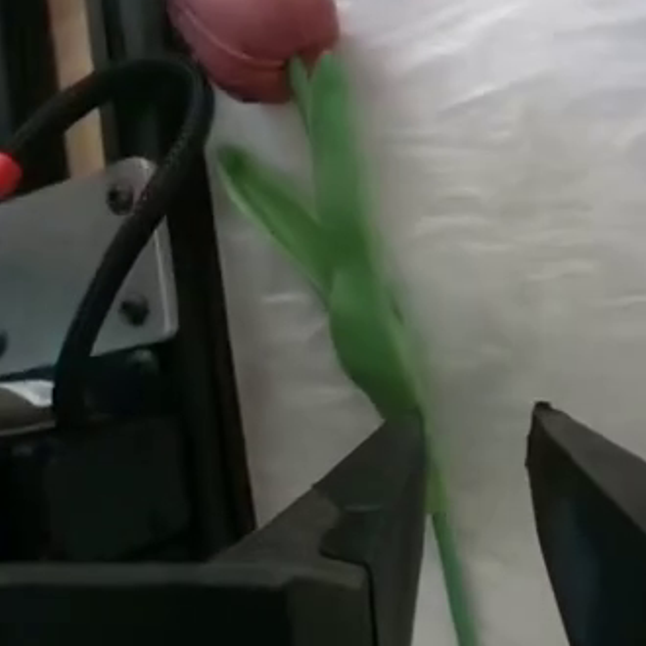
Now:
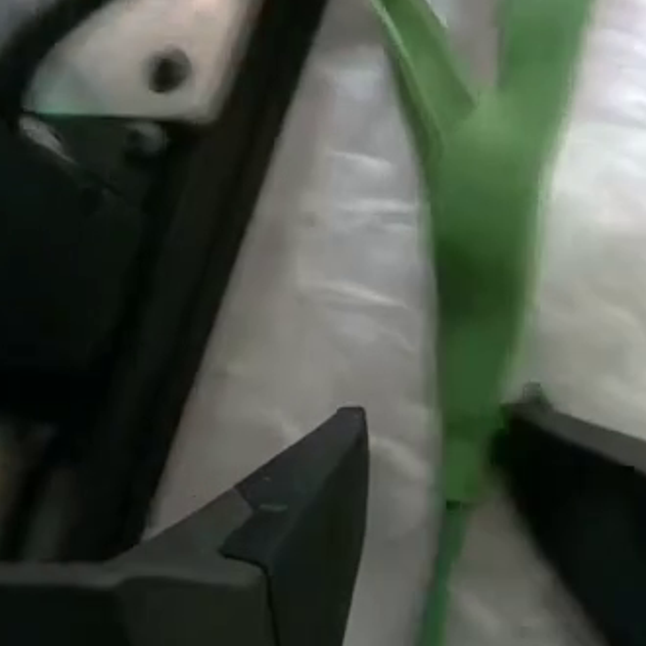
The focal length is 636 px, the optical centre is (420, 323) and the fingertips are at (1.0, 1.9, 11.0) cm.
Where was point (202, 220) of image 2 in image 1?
[206, 397]
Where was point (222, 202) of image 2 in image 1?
[212, 377]
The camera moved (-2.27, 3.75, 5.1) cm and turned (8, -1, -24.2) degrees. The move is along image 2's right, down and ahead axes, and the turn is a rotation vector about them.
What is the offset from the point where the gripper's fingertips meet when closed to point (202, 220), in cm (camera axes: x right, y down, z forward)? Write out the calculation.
Same point in image 1: (206, 397)
Lens distortion: small
With the camera's turn undone = (206, 397) rotated by (-8, 1, 24.2) degrees = (185, 391)
Shift in y = 391 − 220 = 171 px
Pixels from centre = 391 − 323 = 68 px
Depth = (focal length × move down − pixels from centre × move ahead) / shift = (636 × 3.75 − 68 × 5.1) / 171 = (2385 − 346.8) / 171 = 2038.2 / 171 = 11.9 cm
Right of the camera = (x − centre x) × depth / focal length = (202 − 420) × 11.9 / 636 = -4.1 cm
Down from the camera = (y − centre y) × depth / focal length = (220 − 323) × 11.9 / 636 = -1.9 cm
From the fingertips = (right, down, depth) − fingertips = (-4.1, -1.9, 11.9) − (1.0, 1.9, 11.0) = (-5.1, -3.8, 0.9) cm
Would closing now pinch that exact spot? no
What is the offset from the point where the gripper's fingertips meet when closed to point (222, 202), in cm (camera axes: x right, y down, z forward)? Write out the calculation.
Same point in image 1: (212, 377)
Lens distortion: small
With the camera's turn undone = (212, 377) rotated by (-8, 1, 24.2) degrees = (199, 376)
Shift in y = 376 − 202 = 174 px
Pixels from centre = 376 − 323 = 53 px
Depth = (focal length × move down − pixels from centre × move ahead) / shift = (636 × 3.75 − 53 × 5.1) / 174 = (2385 − 270.3) / 174 = 2114.7 / 174 = 12.2 cm
Right of the camera = (x − centre x) × depth / focal length = (222 − 420) × 12.2 / 636 = -3.8 cm
Down from the camera = (y − centre y) × depth / focal length = (202 − 323) × 12.2 / 636 = -2.3 cm
From the fingertips = (right, down, depth) − fingertips = (-3.8, -2.3, 12.2) − (1.0, 1.9, 11.0) = (-4.8, -4.2, 1.2) cm
Would closing now pinch that exact spot? no
